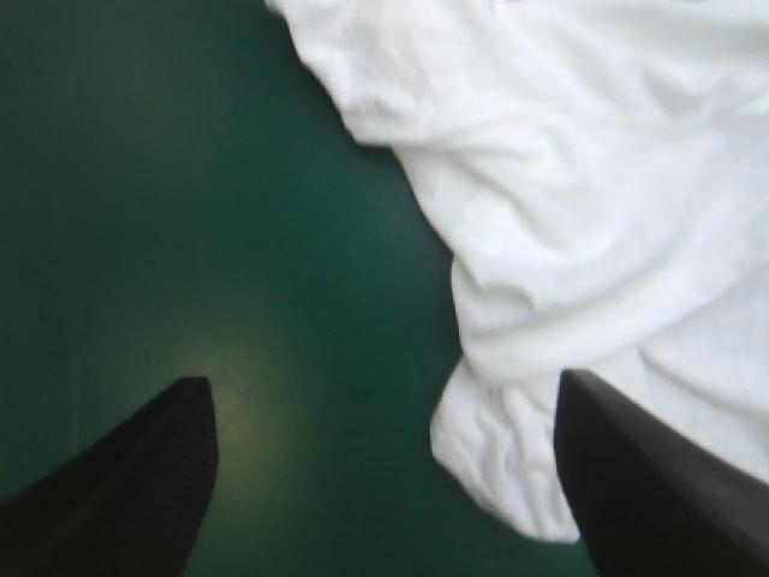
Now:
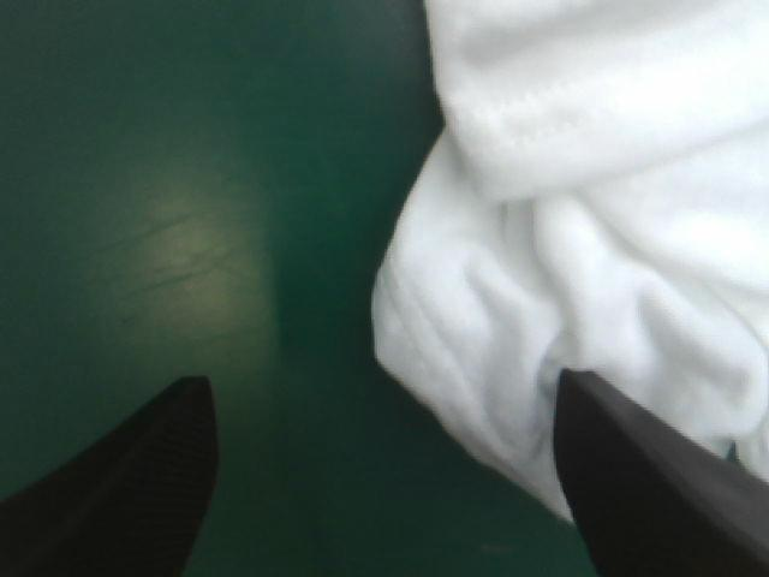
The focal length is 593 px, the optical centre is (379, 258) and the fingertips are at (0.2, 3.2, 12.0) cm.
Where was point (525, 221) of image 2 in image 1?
[499, 395]
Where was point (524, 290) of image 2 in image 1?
[498, 423]
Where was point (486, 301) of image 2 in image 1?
[482, 427]
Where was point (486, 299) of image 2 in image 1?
[482, 427]
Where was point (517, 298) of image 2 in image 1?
[495, 427]
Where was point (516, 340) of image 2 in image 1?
[495, 445]
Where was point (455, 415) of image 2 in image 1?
[470, 479]
